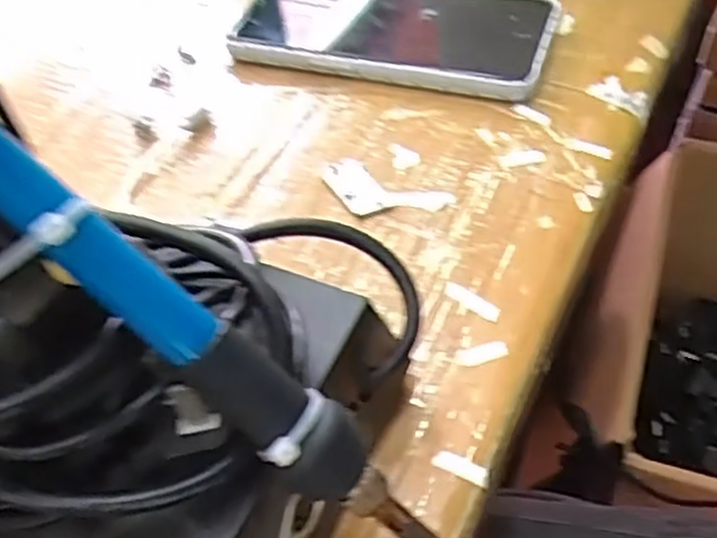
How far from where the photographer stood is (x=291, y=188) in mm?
340

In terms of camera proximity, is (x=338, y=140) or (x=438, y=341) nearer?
(x=438, y=341)

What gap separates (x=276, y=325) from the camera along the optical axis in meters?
0.207

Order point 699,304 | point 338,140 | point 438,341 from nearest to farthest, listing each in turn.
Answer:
point 438,341
point 338,140
point 699,304

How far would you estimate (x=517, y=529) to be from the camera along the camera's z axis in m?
0.424

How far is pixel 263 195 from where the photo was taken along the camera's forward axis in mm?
343

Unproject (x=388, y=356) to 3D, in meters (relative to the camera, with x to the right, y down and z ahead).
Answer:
(0.010, 0.029, 0.249)

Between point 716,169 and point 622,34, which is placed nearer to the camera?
point 622,34

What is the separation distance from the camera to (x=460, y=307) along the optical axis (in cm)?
29.2

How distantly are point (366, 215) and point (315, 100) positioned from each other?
0.085m

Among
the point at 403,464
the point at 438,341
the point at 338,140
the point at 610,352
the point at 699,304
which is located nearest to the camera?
the point at 403,464

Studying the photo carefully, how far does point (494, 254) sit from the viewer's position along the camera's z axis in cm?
30.8

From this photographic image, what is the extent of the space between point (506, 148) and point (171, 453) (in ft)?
0.709

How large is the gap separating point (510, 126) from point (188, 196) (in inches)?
6.03

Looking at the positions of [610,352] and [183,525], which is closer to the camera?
[183,525]

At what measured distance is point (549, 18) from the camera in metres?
0.389

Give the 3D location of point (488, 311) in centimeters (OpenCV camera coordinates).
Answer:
(5.0, 1.6, 29.1)

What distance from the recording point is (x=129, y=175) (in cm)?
36.5

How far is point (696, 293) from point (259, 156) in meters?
0.804

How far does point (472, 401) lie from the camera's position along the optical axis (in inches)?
10.62

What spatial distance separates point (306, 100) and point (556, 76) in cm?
12.5

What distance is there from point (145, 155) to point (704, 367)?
81.2cm

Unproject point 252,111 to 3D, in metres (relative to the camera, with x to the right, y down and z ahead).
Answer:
(-0.052, -0.078, 0.382)
